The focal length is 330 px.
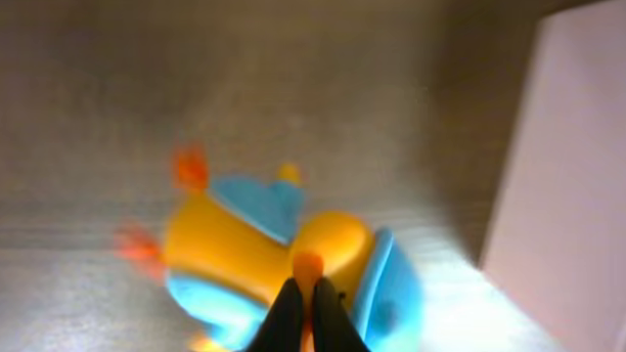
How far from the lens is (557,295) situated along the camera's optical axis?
19.2 centimetres

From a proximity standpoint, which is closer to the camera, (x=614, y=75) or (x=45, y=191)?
(x=614, y=75)

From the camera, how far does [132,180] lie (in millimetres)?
217

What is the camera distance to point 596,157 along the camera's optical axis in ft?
0.567

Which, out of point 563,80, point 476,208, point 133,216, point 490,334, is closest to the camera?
point 563,80

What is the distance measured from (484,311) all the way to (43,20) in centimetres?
37.4

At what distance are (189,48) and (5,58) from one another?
105mm

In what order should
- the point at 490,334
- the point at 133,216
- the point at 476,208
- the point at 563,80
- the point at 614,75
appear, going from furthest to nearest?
the point at 490,334 > the point at 476,208 > the point at 133,216 > the point at 563,80 > the point at 614,75

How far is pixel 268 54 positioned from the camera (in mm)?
208

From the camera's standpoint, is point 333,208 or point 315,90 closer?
point 315,90

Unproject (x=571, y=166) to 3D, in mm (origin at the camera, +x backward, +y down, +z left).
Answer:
(-187, -6, -146)

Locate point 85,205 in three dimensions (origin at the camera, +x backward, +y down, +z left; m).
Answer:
(-0.217, 0.019, 0.150)

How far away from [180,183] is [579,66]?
0.822 ft

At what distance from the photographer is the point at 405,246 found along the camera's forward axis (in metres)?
0.254

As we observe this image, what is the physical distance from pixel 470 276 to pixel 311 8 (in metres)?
0.234

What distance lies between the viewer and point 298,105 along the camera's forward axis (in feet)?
0.714

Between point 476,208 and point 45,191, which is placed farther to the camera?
point 476,208

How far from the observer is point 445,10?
0.700 ft

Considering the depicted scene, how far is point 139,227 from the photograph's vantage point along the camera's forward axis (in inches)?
8.86

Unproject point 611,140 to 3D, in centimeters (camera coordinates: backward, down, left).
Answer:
(-16.6, -1.8, -15.0)

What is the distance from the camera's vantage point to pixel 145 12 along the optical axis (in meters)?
0.193

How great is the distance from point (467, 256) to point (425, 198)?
2.55 inches

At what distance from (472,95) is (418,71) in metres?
0.043
